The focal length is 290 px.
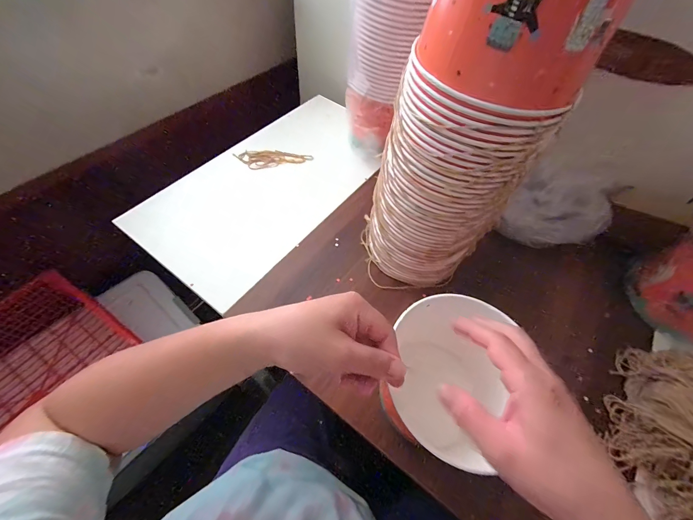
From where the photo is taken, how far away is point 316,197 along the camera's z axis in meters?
0.68

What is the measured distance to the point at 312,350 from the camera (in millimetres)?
210

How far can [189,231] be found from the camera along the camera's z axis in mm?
626

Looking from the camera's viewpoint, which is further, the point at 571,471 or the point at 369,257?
the point at 369,257

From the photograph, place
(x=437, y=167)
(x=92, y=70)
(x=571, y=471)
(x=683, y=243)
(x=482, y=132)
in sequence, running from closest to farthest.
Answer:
(x=571, y=471), (x=482, y=132), (x=437, y=167), (x=683, y=243), (x=92, y=70)

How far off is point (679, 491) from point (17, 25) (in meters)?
1.10

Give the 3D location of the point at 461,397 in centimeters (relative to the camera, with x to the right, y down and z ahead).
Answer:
(8.4, 10.1, 21.4)

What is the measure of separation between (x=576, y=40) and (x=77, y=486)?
472 mm

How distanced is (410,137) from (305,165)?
380mm

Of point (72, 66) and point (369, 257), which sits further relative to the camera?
point (72, 66)

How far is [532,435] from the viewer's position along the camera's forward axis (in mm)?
180

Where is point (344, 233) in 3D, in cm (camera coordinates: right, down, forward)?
(-0.3, -4.9, 53.5)

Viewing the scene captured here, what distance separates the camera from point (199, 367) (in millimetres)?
252

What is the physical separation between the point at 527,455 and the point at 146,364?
0.940 ft

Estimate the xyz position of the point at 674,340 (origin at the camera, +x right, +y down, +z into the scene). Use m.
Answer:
(0.490, 0.120, 0.435)

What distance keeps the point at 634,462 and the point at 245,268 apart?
73.7 cm

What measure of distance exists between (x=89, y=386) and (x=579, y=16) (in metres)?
0.46

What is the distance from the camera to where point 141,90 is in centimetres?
77.1

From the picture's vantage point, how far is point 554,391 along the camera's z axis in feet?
0.62

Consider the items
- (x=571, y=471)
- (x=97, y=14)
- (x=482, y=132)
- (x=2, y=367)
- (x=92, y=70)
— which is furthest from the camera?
(x=2, y=367)

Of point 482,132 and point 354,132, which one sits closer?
point 482,132

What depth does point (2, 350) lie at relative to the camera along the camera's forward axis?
0.69 metres

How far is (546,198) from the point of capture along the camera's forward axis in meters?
0.49
